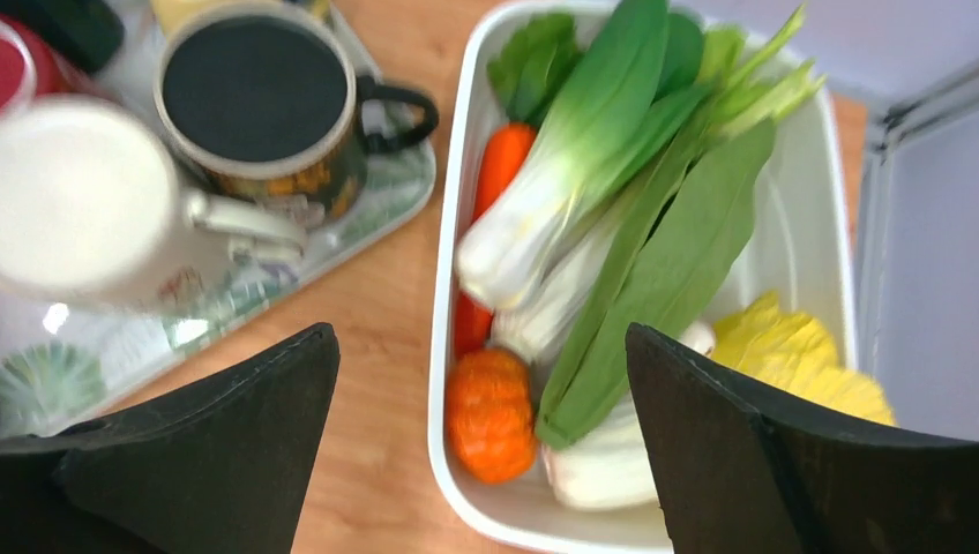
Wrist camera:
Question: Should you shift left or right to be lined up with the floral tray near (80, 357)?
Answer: Left

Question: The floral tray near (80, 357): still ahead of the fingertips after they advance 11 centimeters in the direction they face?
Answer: No

